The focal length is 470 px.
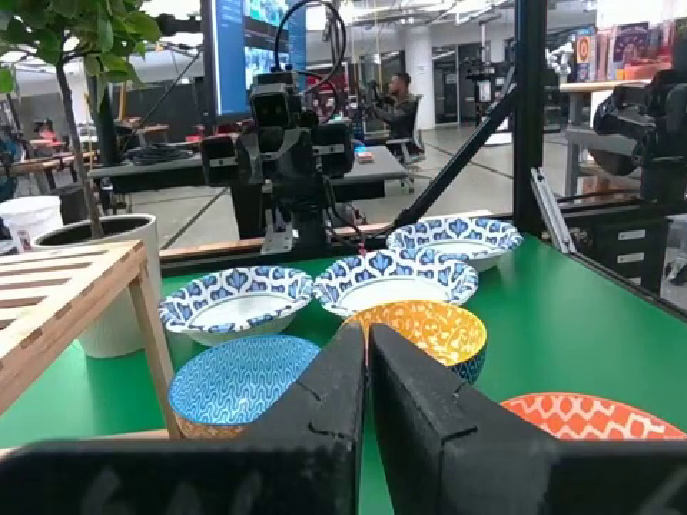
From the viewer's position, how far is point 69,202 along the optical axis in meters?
3.79

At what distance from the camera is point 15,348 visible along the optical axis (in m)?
0.17

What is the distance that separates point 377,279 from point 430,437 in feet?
1.77

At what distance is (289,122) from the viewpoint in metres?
0.58

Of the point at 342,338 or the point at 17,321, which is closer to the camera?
the point at 342,338

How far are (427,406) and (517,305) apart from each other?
1.659 ft

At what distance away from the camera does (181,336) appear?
1.768 feet

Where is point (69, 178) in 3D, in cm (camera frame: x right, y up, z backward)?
(-269.1, 78.1, -442.2)

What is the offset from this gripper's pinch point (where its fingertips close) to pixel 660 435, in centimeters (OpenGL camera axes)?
(16.5, -7.5, -14.3)

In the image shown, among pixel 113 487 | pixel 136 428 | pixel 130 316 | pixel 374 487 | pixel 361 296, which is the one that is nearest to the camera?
pixel 113 487

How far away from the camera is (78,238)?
535mm

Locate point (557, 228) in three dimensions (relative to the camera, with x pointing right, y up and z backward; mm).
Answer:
(319, 44, -706)

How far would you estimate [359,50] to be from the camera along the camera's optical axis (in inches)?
164.14

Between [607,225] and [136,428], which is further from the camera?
[607,225]

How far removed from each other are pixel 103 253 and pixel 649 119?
83.3 cm

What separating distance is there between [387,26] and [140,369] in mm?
4309

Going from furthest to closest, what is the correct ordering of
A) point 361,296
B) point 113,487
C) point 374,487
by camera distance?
point 361,296 → point 374,487 → point 113,487

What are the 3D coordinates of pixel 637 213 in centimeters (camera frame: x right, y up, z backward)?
(48.7, 7.2, -78.6)

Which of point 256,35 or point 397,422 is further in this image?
point 256,35

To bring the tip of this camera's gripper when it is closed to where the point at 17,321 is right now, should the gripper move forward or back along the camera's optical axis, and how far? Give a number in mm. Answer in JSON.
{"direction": "forward", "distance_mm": 87}

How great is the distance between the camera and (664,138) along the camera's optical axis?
0.75 m

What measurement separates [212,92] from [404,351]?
3.204 ft

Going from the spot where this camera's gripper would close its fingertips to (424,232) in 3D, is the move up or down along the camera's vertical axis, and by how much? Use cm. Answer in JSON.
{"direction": "up", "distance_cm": 6.0}

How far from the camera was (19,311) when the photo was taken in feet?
0.68

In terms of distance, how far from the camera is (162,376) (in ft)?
1.09

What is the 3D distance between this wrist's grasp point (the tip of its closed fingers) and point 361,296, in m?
0.46

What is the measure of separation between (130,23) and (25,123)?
4.89 metres
